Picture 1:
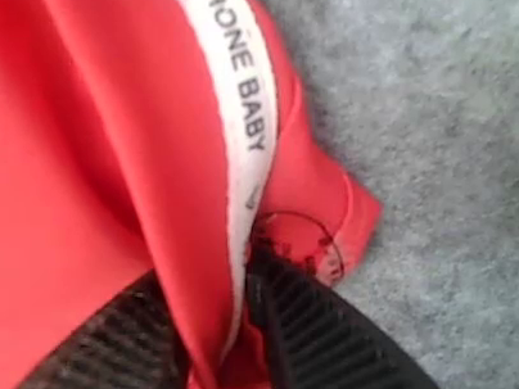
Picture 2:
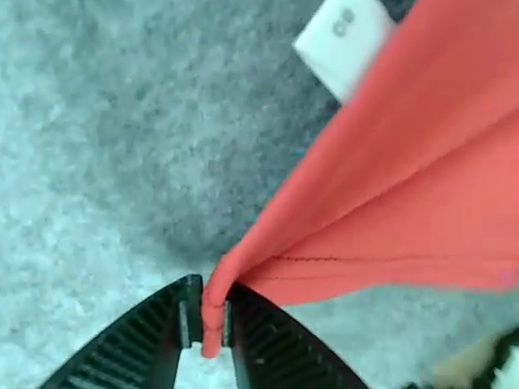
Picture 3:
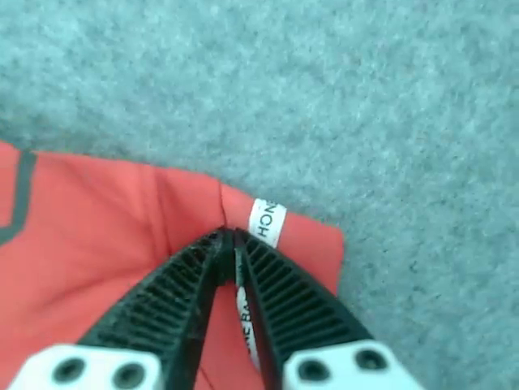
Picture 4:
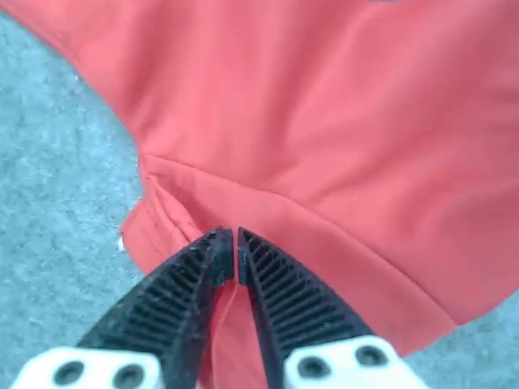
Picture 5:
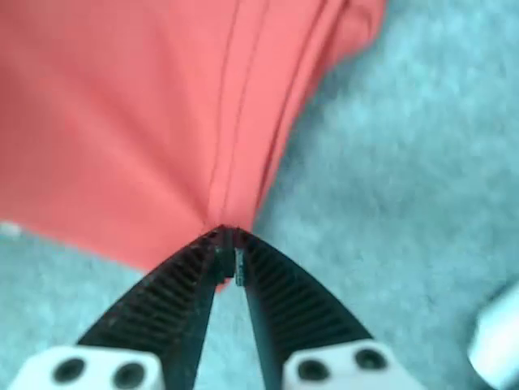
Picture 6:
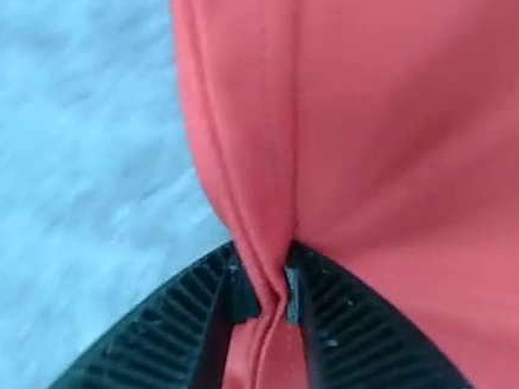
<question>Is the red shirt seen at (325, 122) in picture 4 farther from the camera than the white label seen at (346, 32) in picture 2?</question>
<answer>Yep.</answer>
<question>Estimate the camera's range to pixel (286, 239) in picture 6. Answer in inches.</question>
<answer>4.8</answer>
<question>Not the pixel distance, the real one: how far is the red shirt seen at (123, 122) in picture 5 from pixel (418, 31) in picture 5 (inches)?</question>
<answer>4.1</answer>
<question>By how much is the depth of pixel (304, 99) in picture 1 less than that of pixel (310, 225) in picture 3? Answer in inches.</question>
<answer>0.8</answer>
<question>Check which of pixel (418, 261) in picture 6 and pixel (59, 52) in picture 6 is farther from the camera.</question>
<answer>pixel (418, 261) in picture 6</answer>
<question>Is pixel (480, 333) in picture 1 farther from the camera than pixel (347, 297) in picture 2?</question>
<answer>Nope.</answer>
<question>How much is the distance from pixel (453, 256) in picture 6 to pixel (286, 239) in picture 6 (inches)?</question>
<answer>1.6</answer>
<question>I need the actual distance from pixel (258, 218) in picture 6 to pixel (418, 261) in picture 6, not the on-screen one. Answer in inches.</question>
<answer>1.6</answer>
